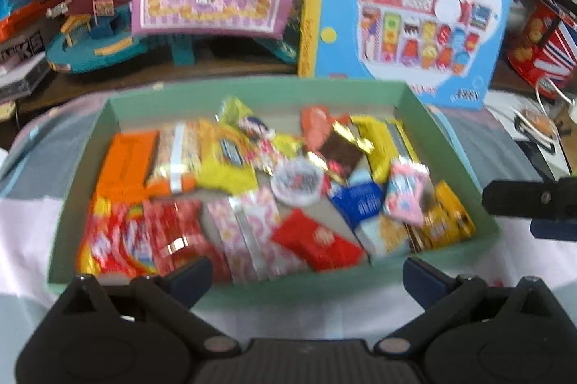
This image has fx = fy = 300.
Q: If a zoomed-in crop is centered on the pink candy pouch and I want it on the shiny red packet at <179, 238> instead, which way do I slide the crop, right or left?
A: left
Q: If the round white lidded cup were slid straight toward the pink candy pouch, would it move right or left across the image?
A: right
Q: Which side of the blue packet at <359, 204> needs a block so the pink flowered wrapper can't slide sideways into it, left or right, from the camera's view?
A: left
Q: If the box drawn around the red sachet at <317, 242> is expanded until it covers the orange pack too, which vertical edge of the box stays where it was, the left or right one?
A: right
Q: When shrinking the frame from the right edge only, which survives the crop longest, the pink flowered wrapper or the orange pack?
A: the orange pack
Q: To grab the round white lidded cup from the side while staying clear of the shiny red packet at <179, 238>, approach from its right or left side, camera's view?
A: right
